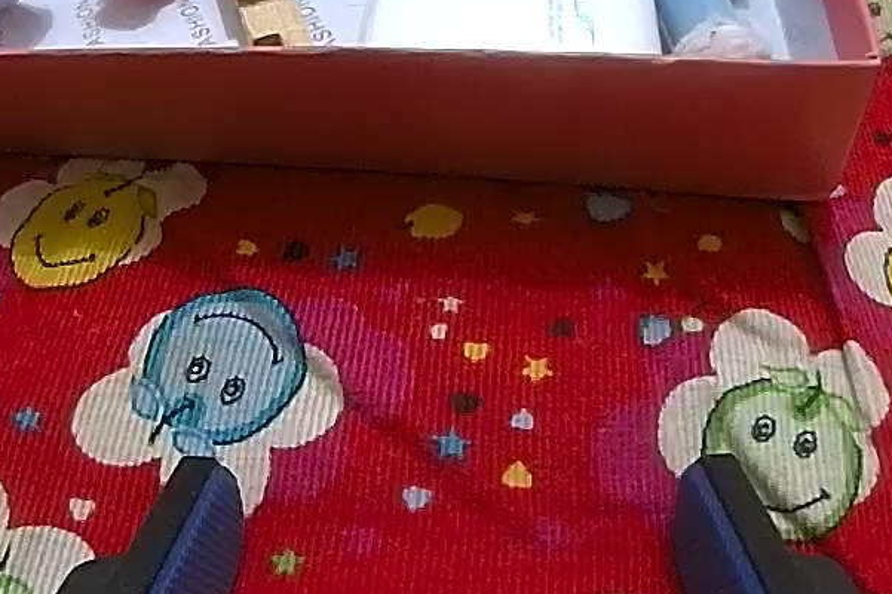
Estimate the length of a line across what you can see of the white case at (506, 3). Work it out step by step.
True size ≈ 5.1 cm
Edges: (371, 0), (654, 8)
Size in pixels = √((654 - 371)² + (8 - 0)²) = 283 px
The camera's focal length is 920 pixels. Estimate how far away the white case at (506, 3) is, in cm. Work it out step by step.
Distance = focal length × true size / size in pixels = 920 × 5.1 / 283 = 16.6 cm
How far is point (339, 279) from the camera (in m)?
0.14
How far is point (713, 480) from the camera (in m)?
0.11
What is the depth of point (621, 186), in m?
0.16
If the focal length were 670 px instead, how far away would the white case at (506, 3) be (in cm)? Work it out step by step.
Distance = focal length × true size / size in pixels = 670 × 5.1 / 283 = 12.1 cm
